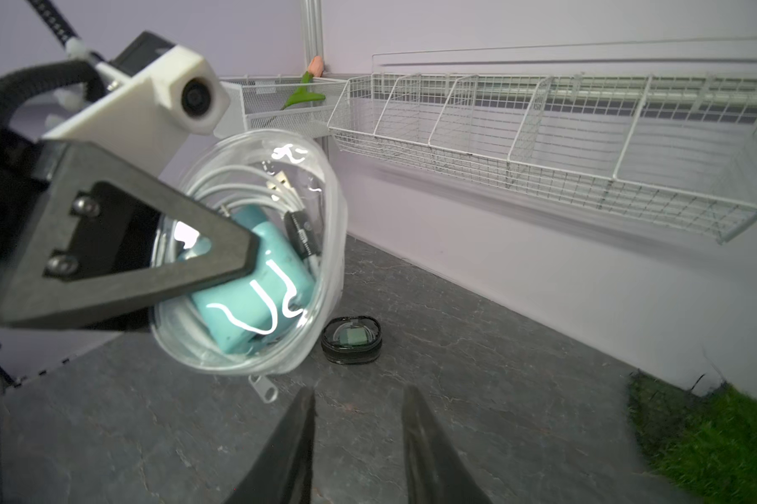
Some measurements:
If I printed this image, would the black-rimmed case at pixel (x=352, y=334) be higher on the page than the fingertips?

yes

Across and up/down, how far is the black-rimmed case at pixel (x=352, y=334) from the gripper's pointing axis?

left 8 mm, down 256 mm

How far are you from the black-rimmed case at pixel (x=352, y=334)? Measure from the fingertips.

401 mm

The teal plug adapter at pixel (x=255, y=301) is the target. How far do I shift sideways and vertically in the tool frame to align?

left 37 mm, up 26 mm

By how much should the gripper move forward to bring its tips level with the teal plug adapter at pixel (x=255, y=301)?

19 mm

